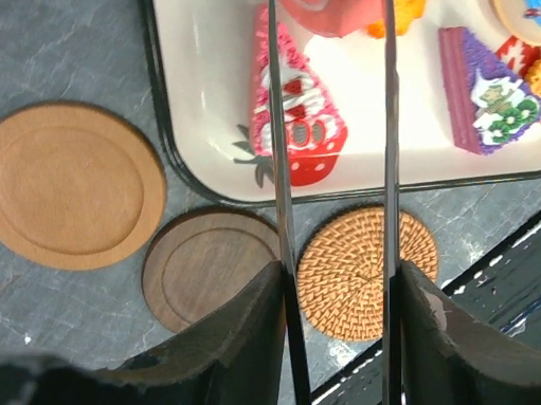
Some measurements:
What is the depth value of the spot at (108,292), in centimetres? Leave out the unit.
28.3

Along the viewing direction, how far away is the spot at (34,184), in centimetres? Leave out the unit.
25.3

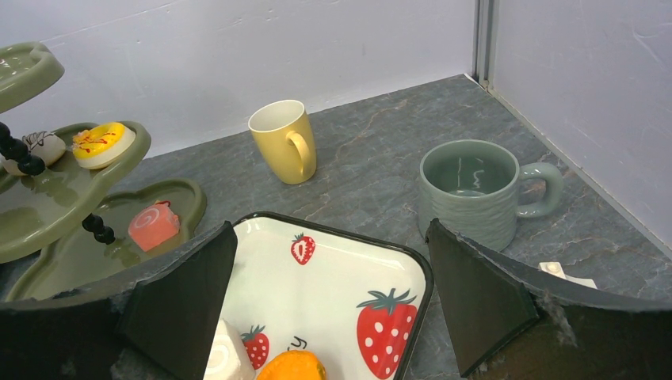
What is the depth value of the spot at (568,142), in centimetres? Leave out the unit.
48.0

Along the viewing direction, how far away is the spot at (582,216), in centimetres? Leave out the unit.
35.7

